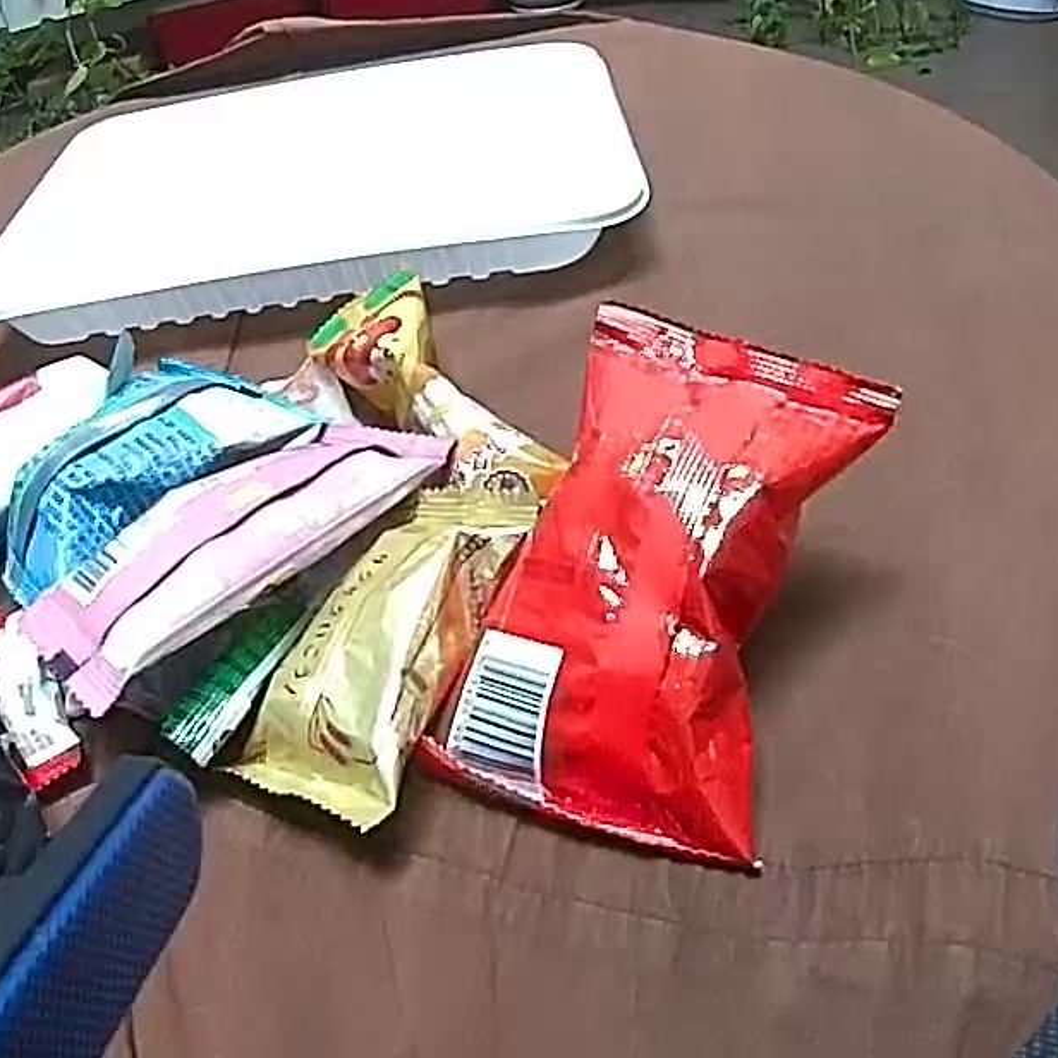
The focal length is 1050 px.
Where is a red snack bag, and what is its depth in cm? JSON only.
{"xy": [603, 710], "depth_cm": 19.9}
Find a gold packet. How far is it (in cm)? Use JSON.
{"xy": [392, 632], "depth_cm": 21.2}
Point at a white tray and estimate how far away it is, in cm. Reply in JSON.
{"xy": [488, 158], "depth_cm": 43.9}
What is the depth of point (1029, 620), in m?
0.240
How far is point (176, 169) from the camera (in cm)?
44.3
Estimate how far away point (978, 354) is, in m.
0.322
